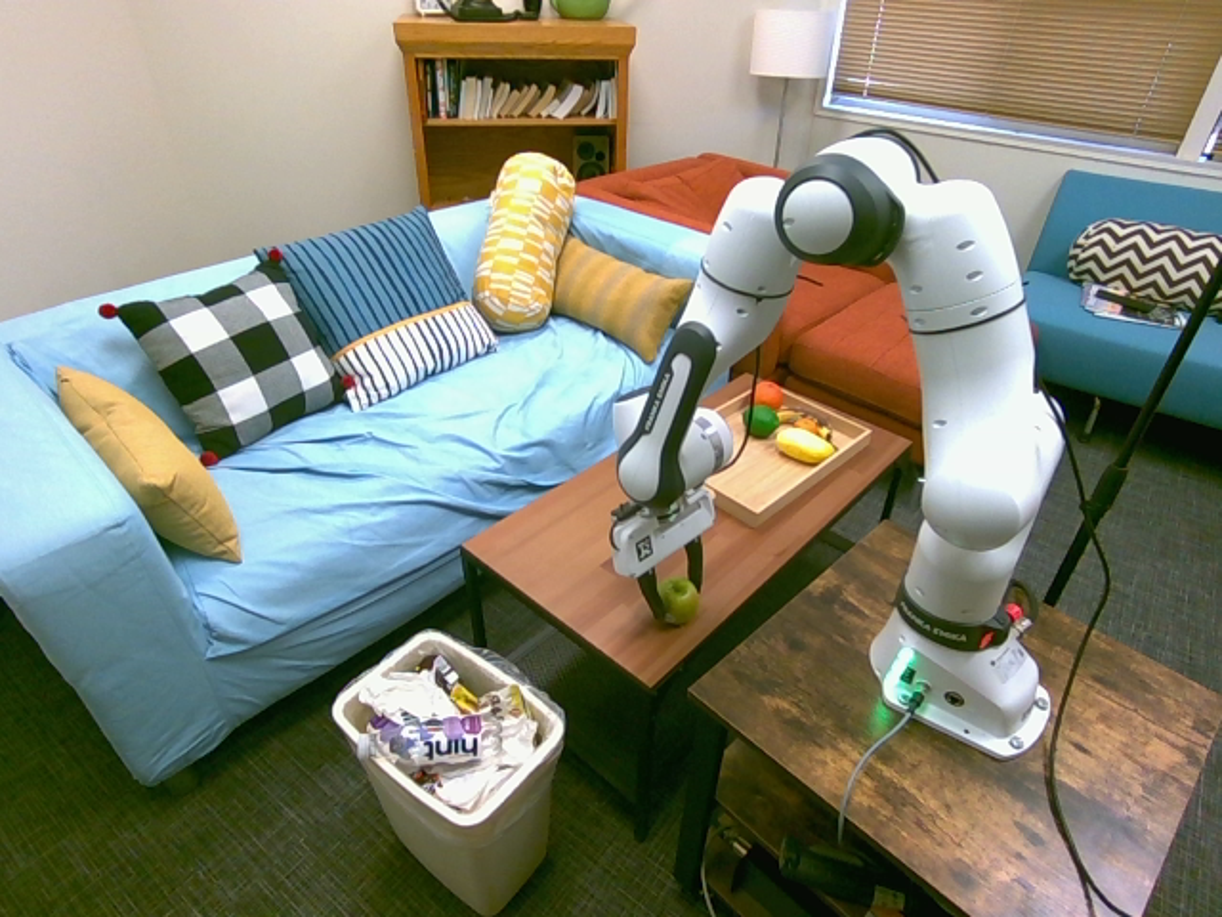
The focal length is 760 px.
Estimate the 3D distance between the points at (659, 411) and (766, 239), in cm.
23.5
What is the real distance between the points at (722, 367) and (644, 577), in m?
0.38
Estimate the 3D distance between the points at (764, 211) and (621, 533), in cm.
48.5
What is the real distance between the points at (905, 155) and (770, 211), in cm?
14.3
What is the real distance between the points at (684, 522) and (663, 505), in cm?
19.4
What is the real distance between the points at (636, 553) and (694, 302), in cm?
37.9
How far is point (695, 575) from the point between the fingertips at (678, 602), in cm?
5.0
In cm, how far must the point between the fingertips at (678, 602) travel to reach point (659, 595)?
6.3
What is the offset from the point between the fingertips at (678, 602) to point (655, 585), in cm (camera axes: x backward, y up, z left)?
5.7, 3.6, 3.9
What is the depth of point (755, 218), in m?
0.82
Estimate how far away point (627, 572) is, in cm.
109.3
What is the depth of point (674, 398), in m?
0.91
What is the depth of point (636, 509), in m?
1.11
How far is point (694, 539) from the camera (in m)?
1.19
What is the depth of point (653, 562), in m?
1.12
